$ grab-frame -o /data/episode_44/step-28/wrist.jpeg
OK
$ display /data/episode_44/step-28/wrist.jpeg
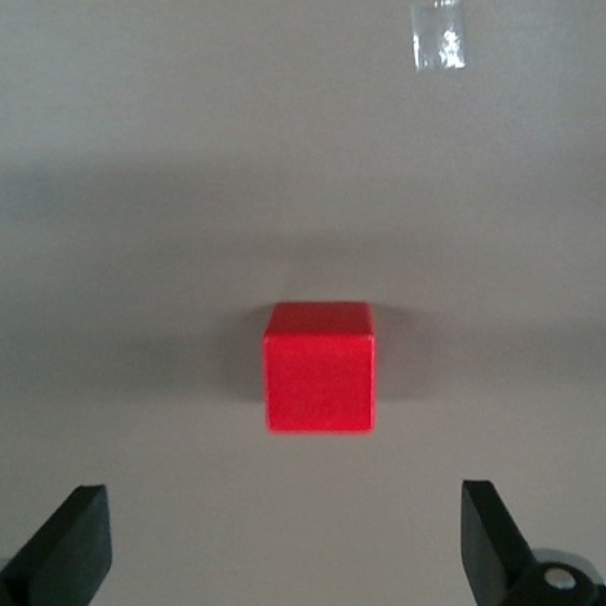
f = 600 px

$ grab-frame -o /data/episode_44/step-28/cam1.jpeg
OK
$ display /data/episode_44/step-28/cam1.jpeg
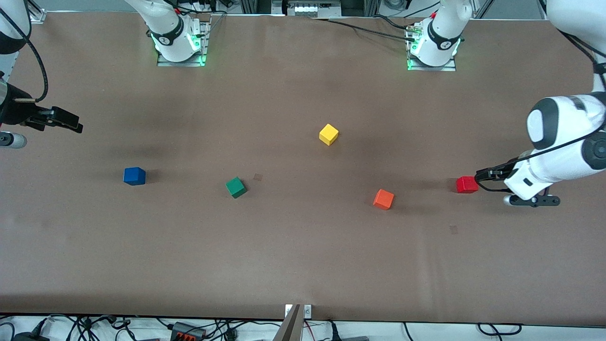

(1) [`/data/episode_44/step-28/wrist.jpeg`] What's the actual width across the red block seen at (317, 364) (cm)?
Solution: 5.0
